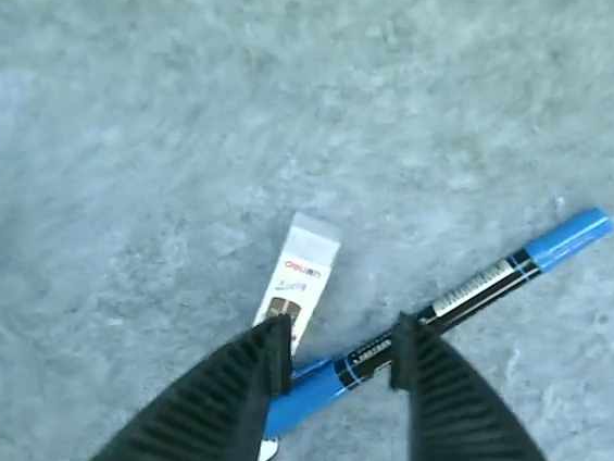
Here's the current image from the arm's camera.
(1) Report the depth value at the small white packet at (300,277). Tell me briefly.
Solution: Depth: 0.156 metres.
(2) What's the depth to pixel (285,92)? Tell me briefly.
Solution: Looks like 0.147 metres.
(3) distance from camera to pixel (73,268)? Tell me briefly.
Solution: Roughly 0.171 metres from the viewpoint.
